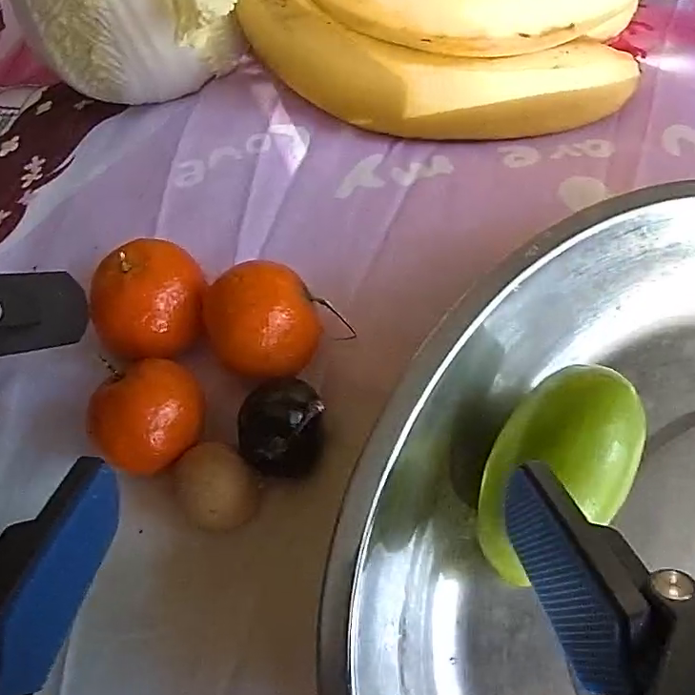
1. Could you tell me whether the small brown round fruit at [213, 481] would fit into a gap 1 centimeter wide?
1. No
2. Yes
1. No
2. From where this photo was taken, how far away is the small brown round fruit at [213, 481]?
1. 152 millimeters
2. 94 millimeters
1. 152 millimeters
